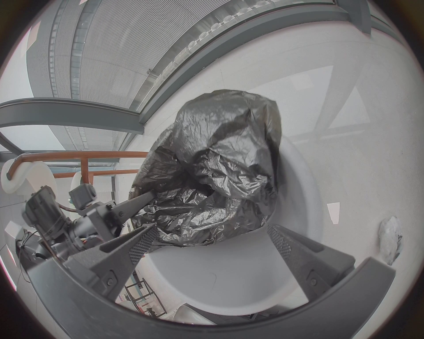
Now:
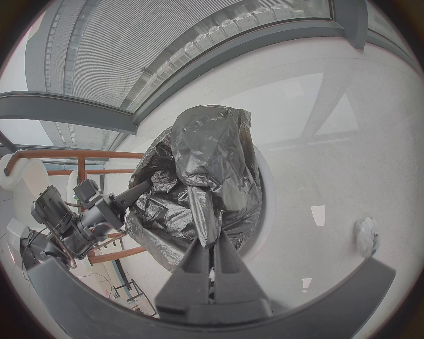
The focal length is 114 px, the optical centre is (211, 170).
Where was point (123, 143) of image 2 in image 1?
[132, 143]
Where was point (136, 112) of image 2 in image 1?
[142, 111]
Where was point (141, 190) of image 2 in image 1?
moved
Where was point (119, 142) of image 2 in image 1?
[128, 142]
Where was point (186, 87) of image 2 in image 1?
[191, 81]
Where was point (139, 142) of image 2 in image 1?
[147, 141]
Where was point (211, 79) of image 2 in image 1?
[217, 69]
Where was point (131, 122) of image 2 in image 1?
[137, 122]
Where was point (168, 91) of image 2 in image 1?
[173, 86]
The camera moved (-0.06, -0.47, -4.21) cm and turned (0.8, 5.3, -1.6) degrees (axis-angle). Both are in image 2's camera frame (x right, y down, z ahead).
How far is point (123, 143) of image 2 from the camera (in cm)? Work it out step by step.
In image 1: (132, 143)
Lens distortion: too large to triangulate
Estimated depth ≈ 105.3 cm
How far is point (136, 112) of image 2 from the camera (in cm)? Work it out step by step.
In image 1: (142, 111)
Lens distortion: too large to triangulate
Estimated depth ≈ 76.0 cm
